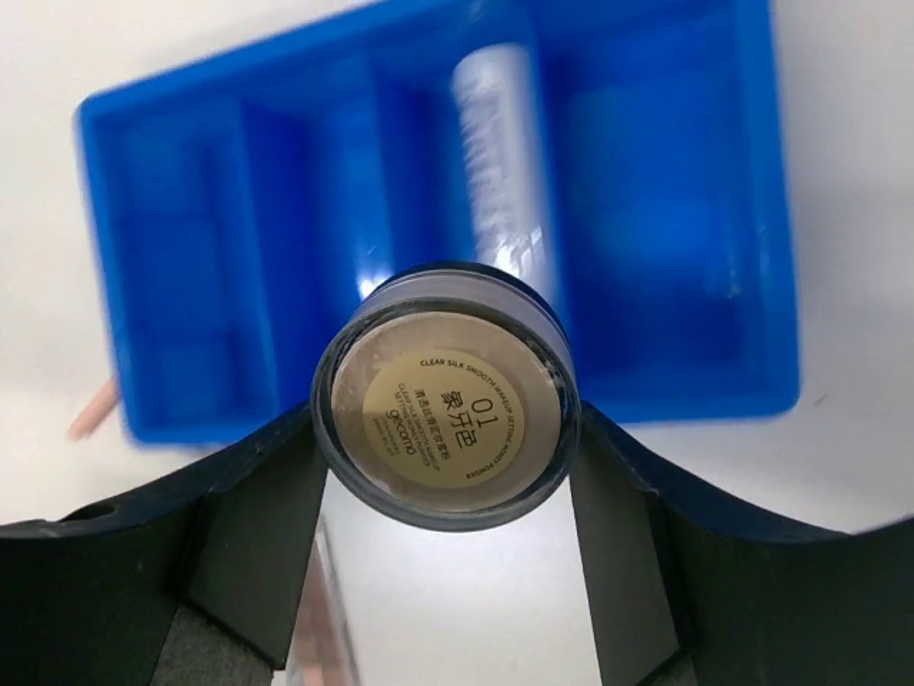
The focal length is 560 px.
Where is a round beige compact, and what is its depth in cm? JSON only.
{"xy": [446, 406], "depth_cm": 12.1}
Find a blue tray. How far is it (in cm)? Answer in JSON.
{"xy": [274, 175], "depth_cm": 32.6}
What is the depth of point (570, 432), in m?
0.122
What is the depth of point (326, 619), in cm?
38.6
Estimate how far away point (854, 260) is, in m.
0.270
